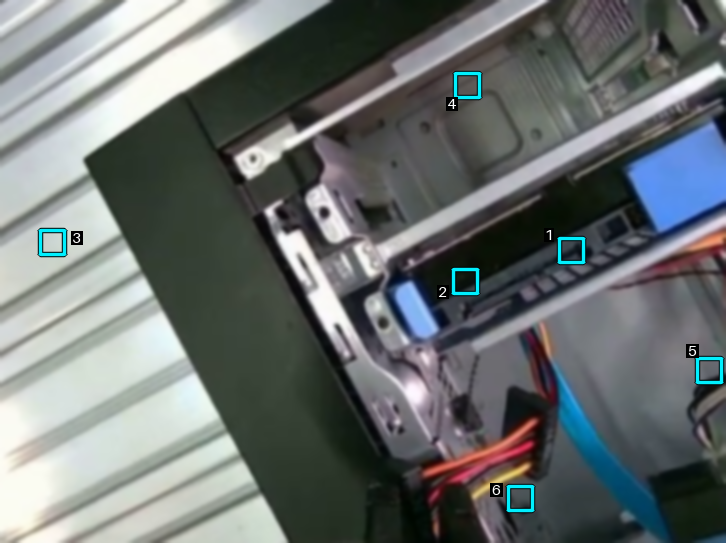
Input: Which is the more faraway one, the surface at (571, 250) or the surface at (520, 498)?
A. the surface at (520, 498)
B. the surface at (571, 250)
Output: A
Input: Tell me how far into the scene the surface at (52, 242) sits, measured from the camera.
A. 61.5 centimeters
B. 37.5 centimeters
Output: B
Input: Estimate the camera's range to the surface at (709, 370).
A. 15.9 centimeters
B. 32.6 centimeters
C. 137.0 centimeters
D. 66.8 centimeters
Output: B
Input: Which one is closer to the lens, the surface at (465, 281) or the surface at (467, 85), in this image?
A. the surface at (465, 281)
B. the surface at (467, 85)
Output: A
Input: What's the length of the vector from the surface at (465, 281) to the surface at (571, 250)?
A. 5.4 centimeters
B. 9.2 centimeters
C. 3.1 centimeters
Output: C
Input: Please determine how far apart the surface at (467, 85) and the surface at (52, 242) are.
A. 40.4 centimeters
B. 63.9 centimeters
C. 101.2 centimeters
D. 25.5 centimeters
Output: D
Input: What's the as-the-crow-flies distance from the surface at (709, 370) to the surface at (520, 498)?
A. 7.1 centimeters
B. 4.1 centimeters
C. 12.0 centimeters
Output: C
